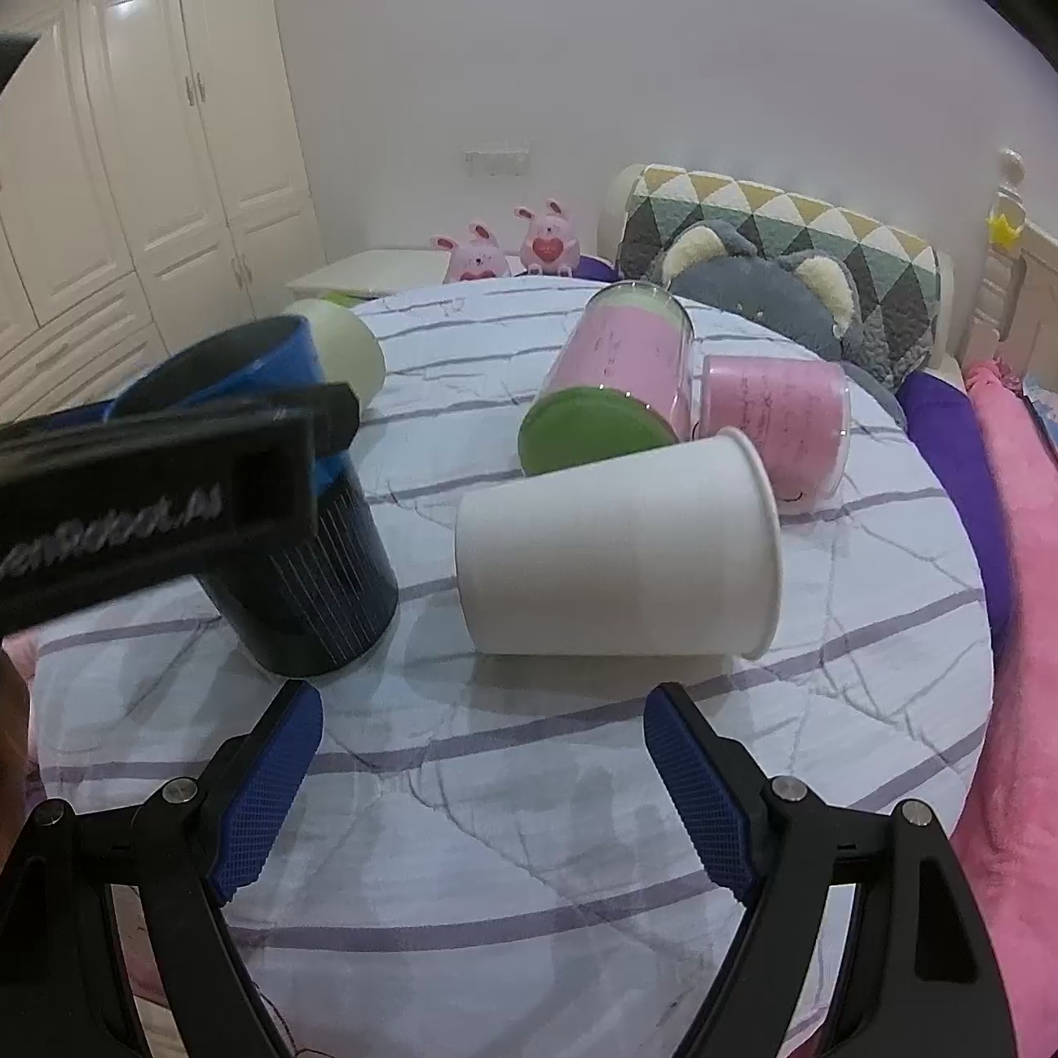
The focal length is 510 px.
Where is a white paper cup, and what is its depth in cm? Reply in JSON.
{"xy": [645, 553], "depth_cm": 12.2}
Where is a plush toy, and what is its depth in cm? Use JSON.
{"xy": [551, 248], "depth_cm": 79.0}
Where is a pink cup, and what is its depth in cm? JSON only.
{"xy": [791, 406], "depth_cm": 17.6}
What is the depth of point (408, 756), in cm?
14.7
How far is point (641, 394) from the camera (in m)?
0.165
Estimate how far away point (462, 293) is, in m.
0.413
